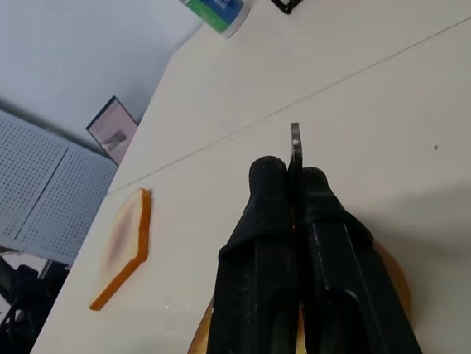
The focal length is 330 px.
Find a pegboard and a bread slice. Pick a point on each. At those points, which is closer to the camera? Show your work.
Pegboard: at (28, 152), depth ≈ 126.8 cm
Bread slice: at (126, 252), depth ≈ 37.1 cm
Depths: 37.1 < 126.8
Closer to the camera: bread slice
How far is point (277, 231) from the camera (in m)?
0.065
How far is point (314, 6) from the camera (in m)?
0.324
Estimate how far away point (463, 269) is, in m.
0.116
